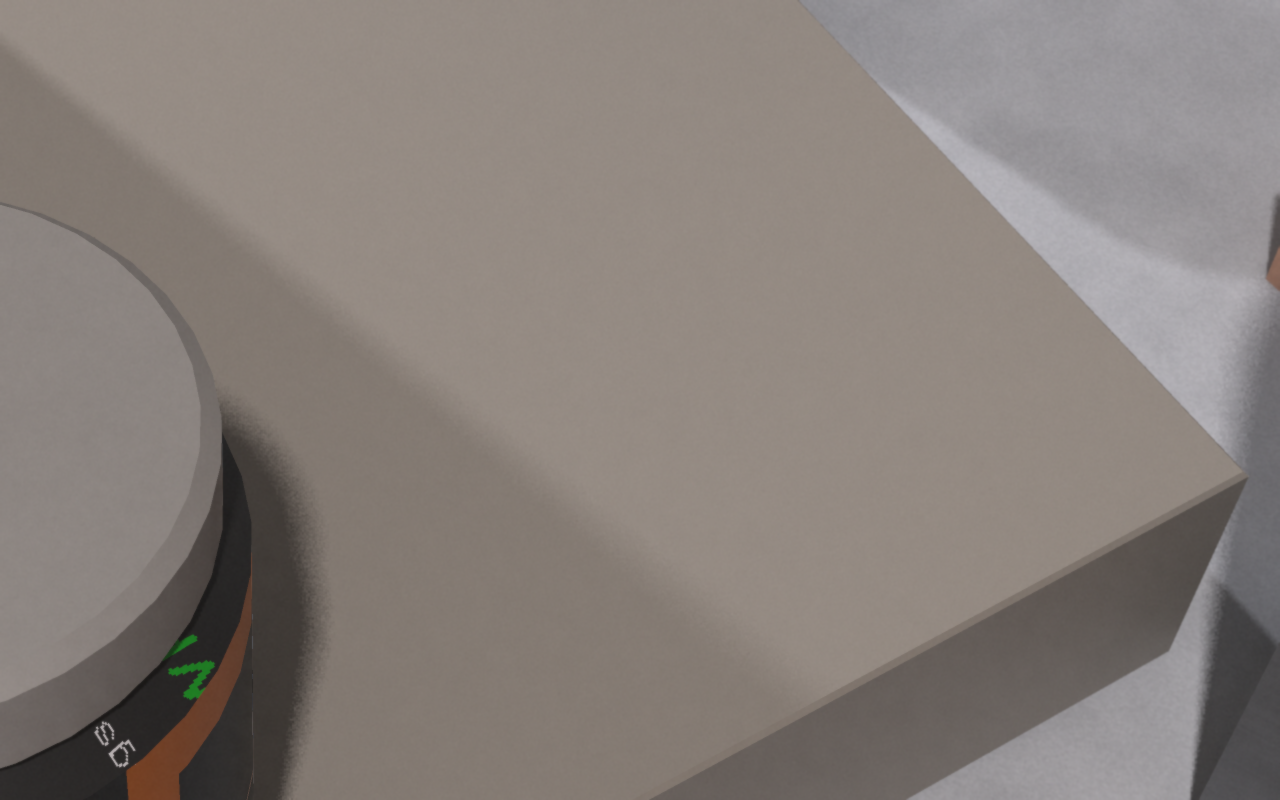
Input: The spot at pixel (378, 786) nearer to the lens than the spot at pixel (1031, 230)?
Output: yep
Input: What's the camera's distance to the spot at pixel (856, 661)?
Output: 38.6 cm
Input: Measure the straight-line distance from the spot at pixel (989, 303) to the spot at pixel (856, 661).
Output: 7.2 cm
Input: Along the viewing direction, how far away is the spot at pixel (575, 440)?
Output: 40.5 cm
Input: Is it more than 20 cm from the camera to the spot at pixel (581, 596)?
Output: yep
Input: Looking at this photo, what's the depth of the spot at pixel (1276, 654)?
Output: 39.6 cm
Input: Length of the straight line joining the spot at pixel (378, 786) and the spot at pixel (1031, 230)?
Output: 19.5 cm
